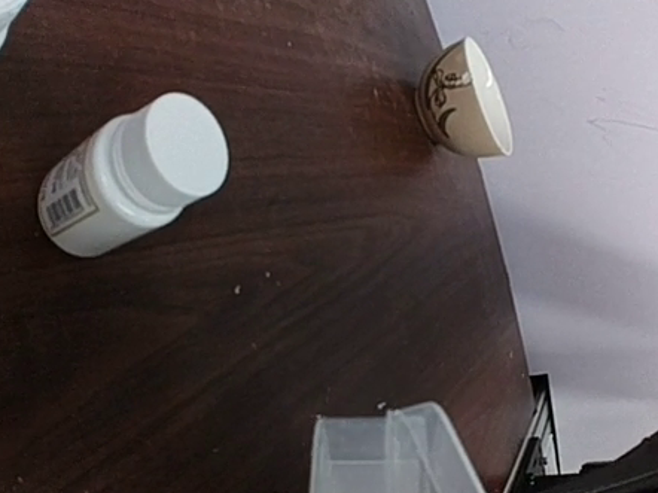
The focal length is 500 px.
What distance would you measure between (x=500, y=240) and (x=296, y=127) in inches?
17.64

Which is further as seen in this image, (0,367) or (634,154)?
(634,154)

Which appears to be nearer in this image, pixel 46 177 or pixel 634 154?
pixel 46 177

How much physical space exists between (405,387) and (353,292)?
0.077 m

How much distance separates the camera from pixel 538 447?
53.6 centimetres

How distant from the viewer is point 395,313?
0.321 metres

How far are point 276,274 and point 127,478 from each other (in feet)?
0.383

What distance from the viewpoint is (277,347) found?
222 millimetres

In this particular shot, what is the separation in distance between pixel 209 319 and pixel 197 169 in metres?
0.085

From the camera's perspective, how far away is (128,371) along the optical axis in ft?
0.512

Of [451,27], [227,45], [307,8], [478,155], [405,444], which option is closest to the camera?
[405,444]

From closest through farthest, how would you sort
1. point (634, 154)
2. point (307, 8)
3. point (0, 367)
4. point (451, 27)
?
point (0, 367)
point (307, 8)
point (634, 154)
point (451, 27)

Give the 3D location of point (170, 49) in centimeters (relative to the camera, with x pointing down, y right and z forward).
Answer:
(-8.8, -7.1, 20.6)

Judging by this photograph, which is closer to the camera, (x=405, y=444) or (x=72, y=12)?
(x=405, y=444)

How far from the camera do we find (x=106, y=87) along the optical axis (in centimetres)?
17.3

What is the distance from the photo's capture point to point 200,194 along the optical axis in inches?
4.90

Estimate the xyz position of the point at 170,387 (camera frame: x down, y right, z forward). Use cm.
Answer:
(4.9, -5.7, 16.8)

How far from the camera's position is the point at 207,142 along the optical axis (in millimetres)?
129

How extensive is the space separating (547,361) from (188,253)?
589 millimetres

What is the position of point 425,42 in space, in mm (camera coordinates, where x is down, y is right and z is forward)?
(-231, 104, 527)

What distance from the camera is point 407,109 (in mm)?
427

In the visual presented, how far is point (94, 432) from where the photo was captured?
0.139 metres

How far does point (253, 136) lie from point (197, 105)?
0.116 metres
